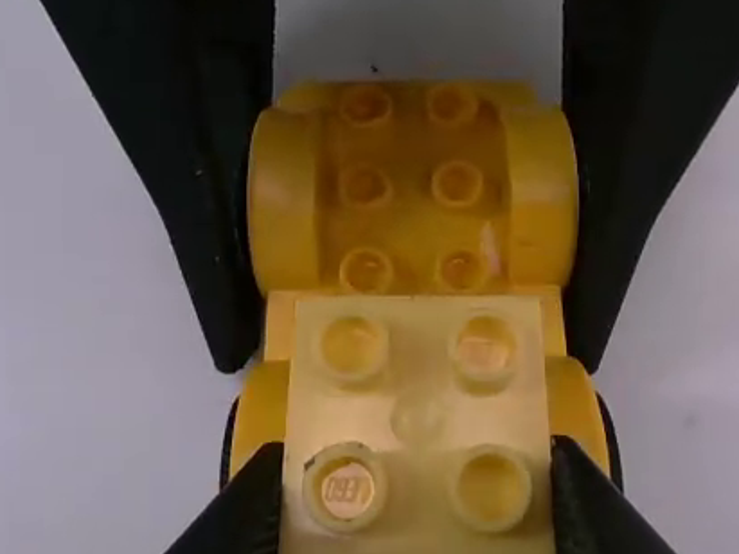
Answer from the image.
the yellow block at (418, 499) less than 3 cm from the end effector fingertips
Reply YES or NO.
YES

